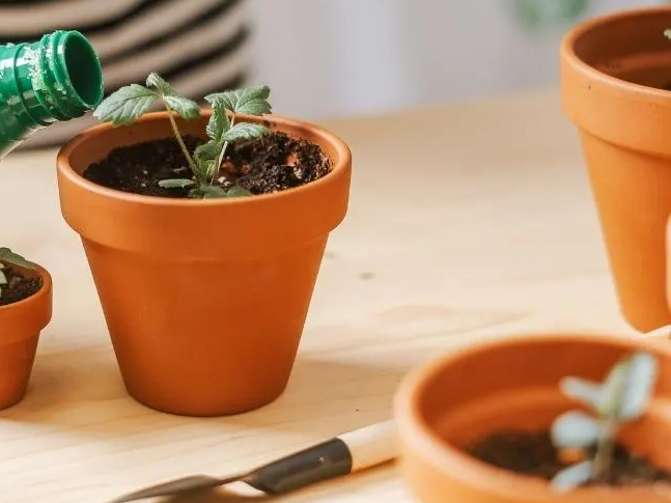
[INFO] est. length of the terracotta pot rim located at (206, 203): 0.104 m
